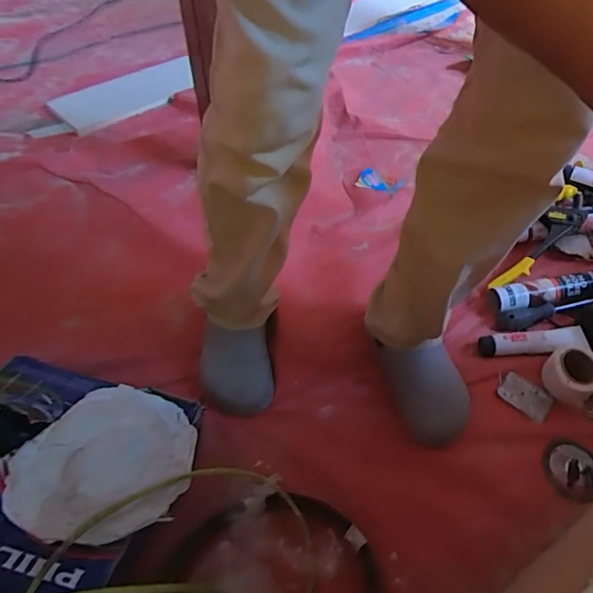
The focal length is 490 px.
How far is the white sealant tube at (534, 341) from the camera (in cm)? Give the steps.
Edges: (477, 347), (585, 337)
True size ≈ 18.0 cm
Apparent size = √((585 - 477)² + (347 - 337)²) = 108 px
Distance from the camera = focal length × true size / apparent size = 490 × 18.0 / 108 = 81.7 cm
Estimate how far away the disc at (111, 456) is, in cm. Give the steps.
Edges: (5, 463), (193, 462)
True size ≈ 22.0 cm
Apparent size = √((193 - 5)² + (463 - 462)²) = 188 px
Distance from the camera = focal length × true size / apparent size = 490 × 22.0 / 188 = 57.3 cm
